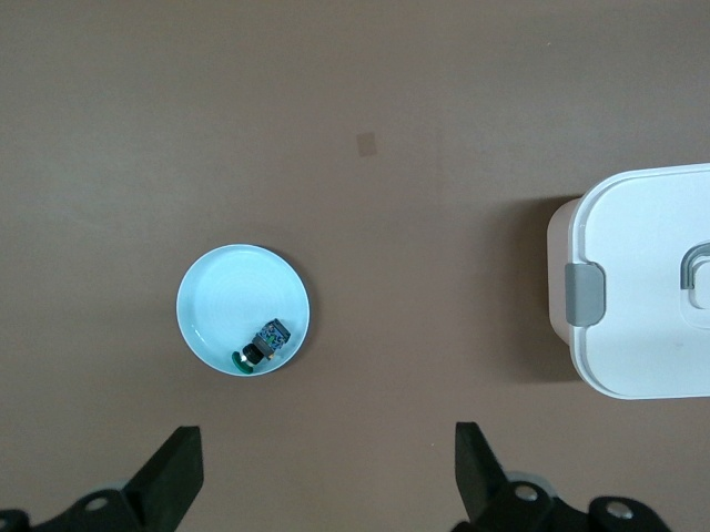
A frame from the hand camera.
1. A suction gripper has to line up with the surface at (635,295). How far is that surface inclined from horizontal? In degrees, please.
1
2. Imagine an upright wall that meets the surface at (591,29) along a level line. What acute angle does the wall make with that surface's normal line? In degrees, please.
0
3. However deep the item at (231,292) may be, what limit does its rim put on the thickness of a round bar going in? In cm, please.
17.4
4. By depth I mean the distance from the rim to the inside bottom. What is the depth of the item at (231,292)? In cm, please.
1.5
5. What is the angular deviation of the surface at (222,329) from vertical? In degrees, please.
89
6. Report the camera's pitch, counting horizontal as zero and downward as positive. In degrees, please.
83
